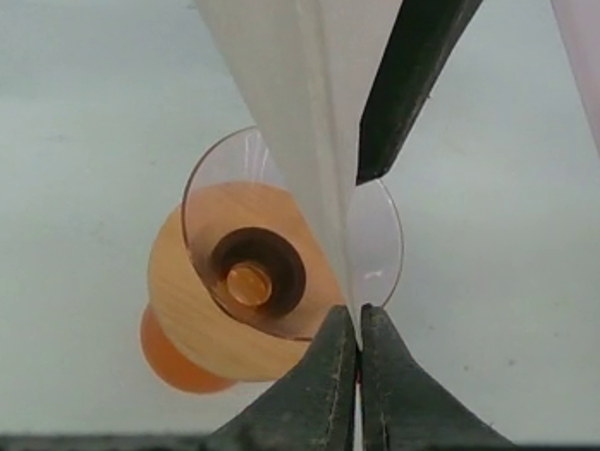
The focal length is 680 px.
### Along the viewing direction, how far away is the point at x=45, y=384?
Around 0.461m

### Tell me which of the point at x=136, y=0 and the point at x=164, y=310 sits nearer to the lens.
The point at x=164, y=310

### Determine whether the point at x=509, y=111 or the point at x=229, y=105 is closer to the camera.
The point at x=229, y=105

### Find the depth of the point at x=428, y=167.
Around 0.653m

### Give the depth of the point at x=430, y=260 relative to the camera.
Around 0.609m

